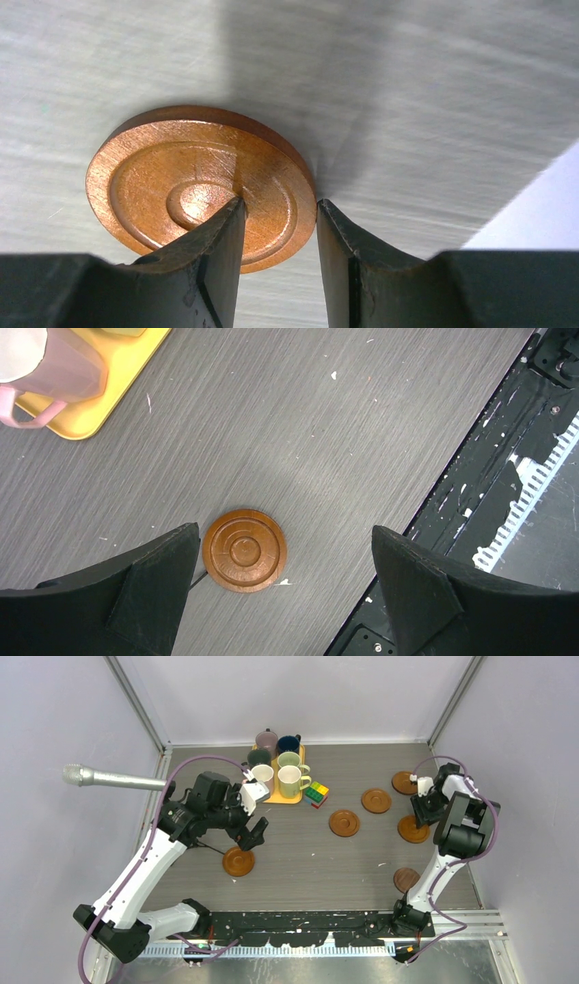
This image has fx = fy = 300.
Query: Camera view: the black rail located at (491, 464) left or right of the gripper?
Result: With respect to the fingers, the black rail located at (491, 464) is located on the right.
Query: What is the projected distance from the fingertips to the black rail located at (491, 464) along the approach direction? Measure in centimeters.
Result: Only counting the approach direction, the black rail located at (491, 464) is forward of the fingertip plane by 20.1 cm.
